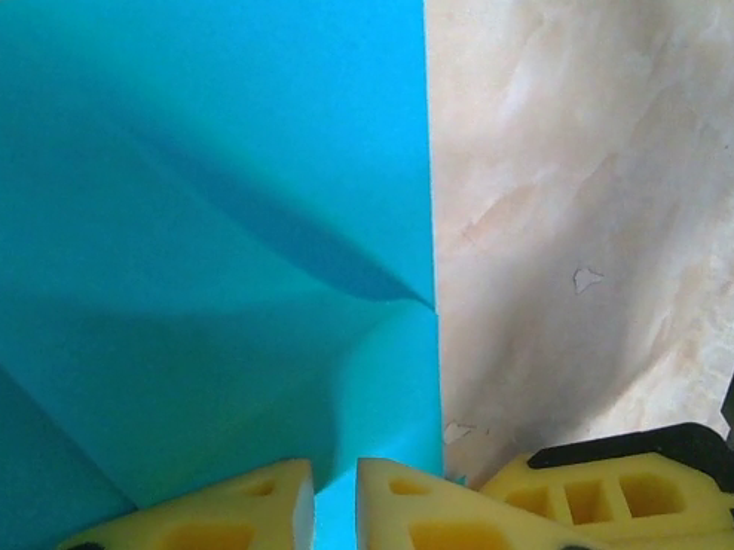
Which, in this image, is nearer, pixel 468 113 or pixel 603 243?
pixel 468 113

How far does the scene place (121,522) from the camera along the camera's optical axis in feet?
0.22

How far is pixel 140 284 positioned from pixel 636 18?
11.6 centimetres

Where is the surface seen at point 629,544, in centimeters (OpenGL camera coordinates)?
(4.8, -4.9, -11.0)

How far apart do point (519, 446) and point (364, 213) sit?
90 millimetres

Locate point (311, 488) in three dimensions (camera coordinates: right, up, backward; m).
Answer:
(-0.009, -0.033, -0.090)

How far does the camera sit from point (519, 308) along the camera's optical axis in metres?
0.13

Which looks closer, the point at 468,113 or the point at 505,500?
the point at 468,113

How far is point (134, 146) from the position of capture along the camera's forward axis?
0.06 m

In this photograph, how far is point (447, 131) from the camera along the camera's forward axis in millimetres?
93

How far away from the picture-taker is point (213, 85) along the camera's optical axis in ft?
0.21

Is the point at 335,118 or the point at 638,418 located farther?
the point at 638,418

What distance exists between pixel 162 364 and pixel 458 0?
0.216 feet

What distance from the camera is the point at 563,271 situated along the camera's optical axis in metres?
0.14

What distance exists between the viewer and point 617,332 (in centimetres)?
17.5

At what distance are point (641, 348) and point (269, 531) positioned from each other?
0.16 m

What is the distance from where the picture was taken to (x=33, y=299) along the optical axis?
0.191ft

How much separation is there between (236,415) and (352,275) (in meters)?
0.03

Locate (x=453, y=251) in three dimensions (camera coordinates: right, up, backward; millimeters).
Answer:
(15, 4, -104)

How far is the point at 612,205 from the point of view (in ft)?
0.48

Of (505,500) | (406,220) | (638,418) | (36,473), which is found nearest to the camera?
(36,473)

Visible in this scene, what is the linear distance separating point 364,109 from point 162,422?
49 mm

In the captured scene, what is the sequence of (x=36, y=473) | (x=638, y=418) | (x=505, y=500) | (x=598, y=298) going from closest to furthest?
(x=36, y=473) < (x=505, y=500) < (x=598, y=298) < (x=638, y=418)
